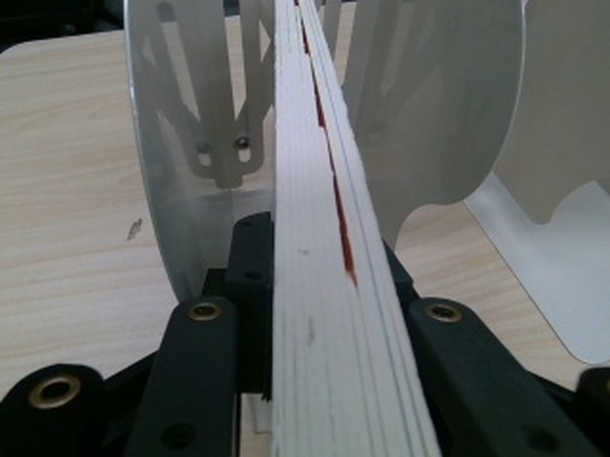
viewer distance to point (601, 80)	18 centimetres
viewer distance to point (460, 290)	22 centimetres
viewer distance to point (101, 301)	21 centimetres
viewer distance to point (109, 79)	31 centimetres
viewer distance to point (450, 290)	22 centimetres
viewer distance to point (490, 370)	6 centimetres
